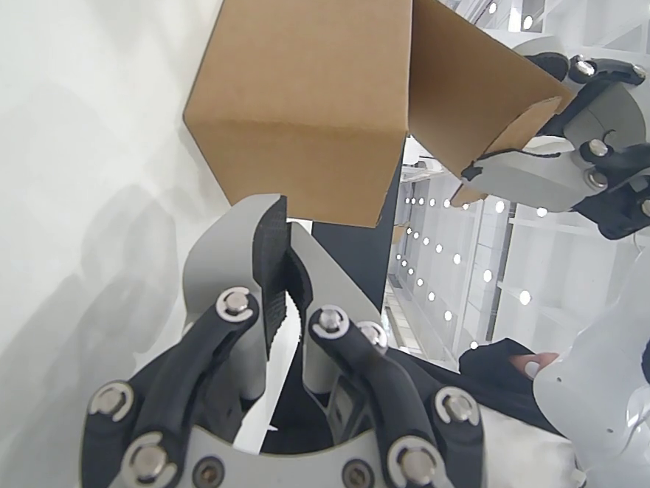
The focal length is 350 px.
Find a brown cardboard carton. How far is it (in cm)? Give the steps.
Pixel: (282, 111)
Edge pixels: (195, 80), (539, 126)
Size in the image = √((539 − 195)² + (126 − 80)²) = 347 px
True size ≈ 13.6 cm
Distance = focal length × true size / size in the image = 350 × 13.6 / 347 = 13.7 cm
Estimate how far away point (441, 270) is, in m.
5.760
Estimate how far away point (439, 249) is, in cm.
581.5
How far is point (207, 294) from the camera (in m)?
0.087
